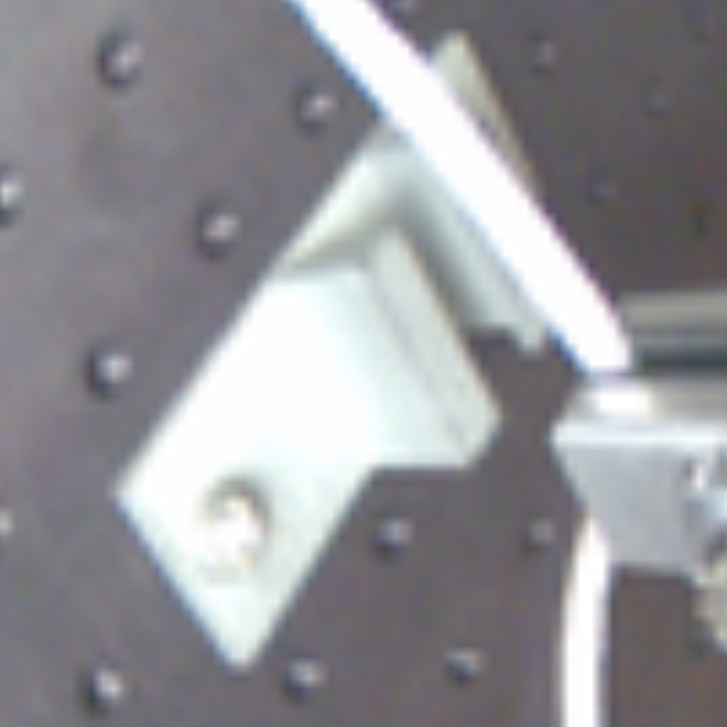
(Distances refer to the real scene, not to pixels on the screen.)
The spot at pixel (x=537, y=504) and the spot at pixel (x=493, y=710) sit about 3.0 cm from each other.
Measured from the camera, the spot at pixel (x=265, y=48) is 18.1 cm away.
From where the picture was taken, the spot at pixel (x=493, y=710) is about 20.5 cm away.
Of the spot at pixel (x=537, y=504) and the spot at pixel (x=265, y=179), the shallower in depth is the spot at pixel (x=265, y=179).
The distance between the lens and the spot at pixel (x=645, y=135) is 23.7 cm.
